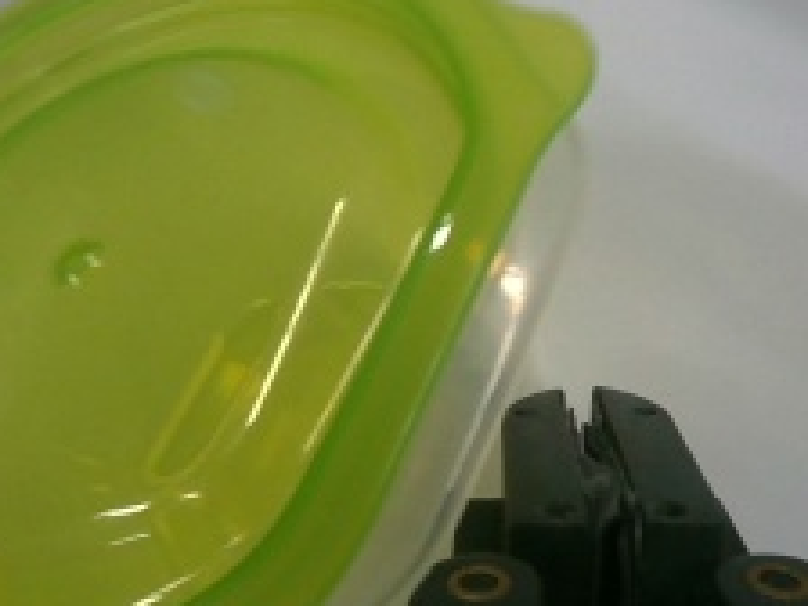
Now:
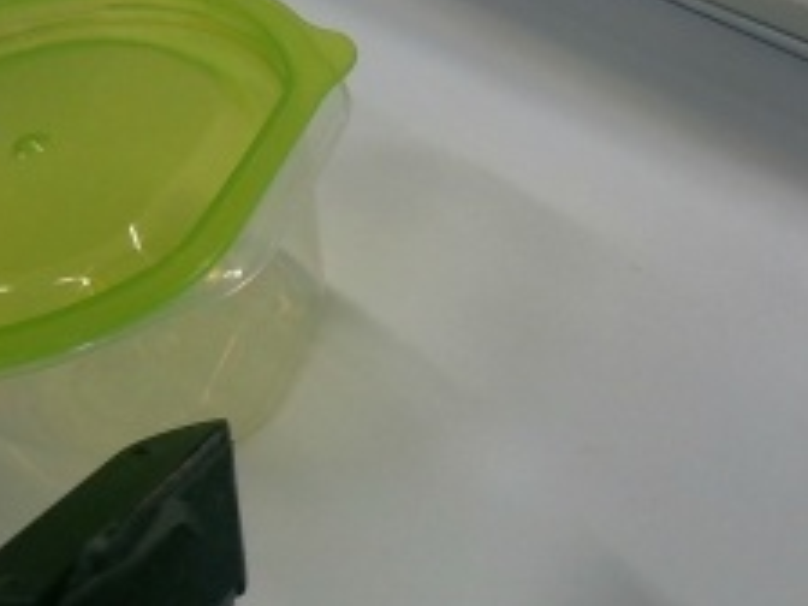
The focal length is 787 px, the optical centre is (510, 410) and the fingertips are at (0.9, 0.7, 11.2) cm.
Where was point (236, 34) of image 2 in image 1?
[377, 15]
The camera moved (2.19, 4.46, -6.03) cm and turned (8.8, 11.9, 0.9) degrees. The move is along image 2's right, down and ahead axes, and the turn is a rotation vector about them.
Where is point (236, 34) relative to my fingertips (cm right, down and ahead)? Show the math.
Match in image 1: (377, 15)
Lens distortion: small
Without the rotation = (377, 15) rotated by (-8.8, -11.9, -0.9) degrees = (209, 142)
Shift in y = 142 - 34 = 108 px
Pixels from centre = 142 - 410 = -268 px
Depth = (focal length * move down - pixels from centre * move ahead) / shift = (787 * 4.46 - (-268) * (-6.03)) / 108 = (3510.02 - 1616.04) / 108 = 1893.98 / 108 = 17.5 cm
Right of the camera = (x - centre x) * depth / focal length = (236 - 510) * 17.5 / 787 = -6.1 cm
Down from the camera = (y - centre y) * depth / focal length = (34 - 410) * 17.5 / 787 = -8.4 cm
Offset = (right, down, depth) - fingertips = (-6.1, -8.4, 17.5) - (0.9, 0.7, 11.2) = (-7.0, -9.1, 6.3) cm
Would closing now pinch that exact spot? no
